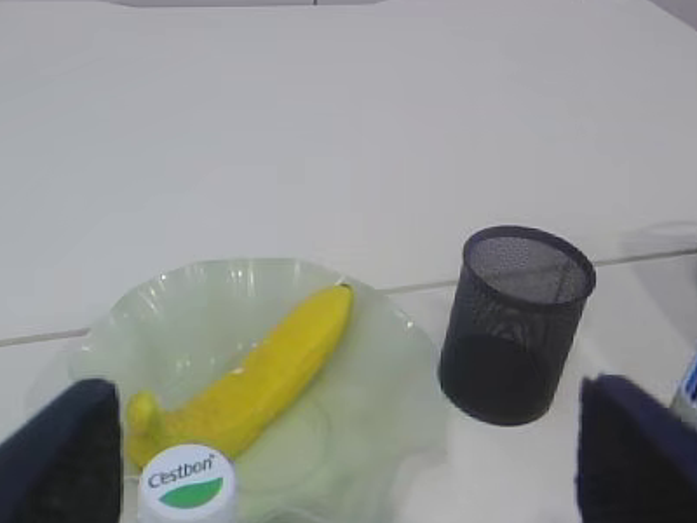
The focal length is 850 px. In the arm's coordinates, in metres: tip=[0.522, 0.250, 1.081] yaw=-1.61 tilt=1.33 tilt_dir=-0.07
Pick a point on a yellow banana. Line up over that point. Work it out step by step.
Yellow banana: pixel (267, 361)
Spot straight below the gripper: below the picture
Offset right in the picture: about -0.006 m
Offset up in the picture: about 0.299 m
Picture right, in the arm's axes = (cos(yaw), sin(yaw)) = (cos(-1.61), sin(-1.61)) = (-0.039, -0.999)
Picture up, in the arm's axes = (-sin(yaw), cos(yaw)) = (0.999, -0.039)
Move = offset right * picture right + offset up * picture up = -0.006 * (-0.039, -0.999) + 0.299 * (0.999, -0.039) = (0.299, -0.006) m
Target = tip + move = (0.522, 0.250) + (0.299, -0.006) = (0.821, 0.244) m
Length of the move = sqrt(0.299^2 + (-0.006)^2) = 0.299 m
Lined up before the move (within 0.02 m)? 0.299 >= 0.02, so no
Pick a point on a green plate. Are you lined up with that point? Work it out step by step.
Green plate: pixel (368, 424)
Spot straight below the gripper: below the picture
Offset right in the picture: about 0.063 m
Offset up in the picture: about 0.287 m
Picture right, in the arm's axes = (cos(yaw), sin(yaw)) = (cos(-1.61), sin(-1.61)) = (-0.039, -0.999)
Picture up, in the arm's axes = (-sin(yaw), cos(yaw)) = (0.999, -0.039)
Move = offset right * picture right + offset up * picture up = 0.063 * (-0.039, -0.999) + 0.287 * (0.999, -0.039) = (0.284, -0.074) m
Target = tip + move = (0.522, 0.250) + (0.284, -0.074) = (0.806, 0.176) m
Length of the move = sqrt(0.284^2 + (-0.074)^2) = 0.293 m
Lined up (within 0.02 m)? 0.293 >= 0.02, so no
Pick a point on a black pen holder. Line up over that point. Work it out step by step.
Black pen holder: pixel (516, 325)
Spot straight below the gripper: below the picture
Offset right in the picture: about 0.139 m
Offset up in the picture: about 0.304 m
Picture right, in the arm's axes = (cos(yaw), sin(yaw)) = (cos(-1.61), sin(-1.61)) = (-0.039, -0.999)
Picture up, in the arm's axes = (-sin(yaw), cos(yaw)) = (0.999, -0.039)
Move = offset right * picture right + offset up * picture up = 0.139 * (-0.039, -0.999) + 0.304 * (0.999, -0.039) = (0.298, -0.151) m
Target = tip + move = (0.522, 0.250) + (0.298, -0.151) = (0.820, 0.099) m
Length of the move = sqrt(0.298^2 + (-0.151)^2) = 0.334 m
Lined up before the move (within 0.02 m)? 0.334 >= 0.02, so no
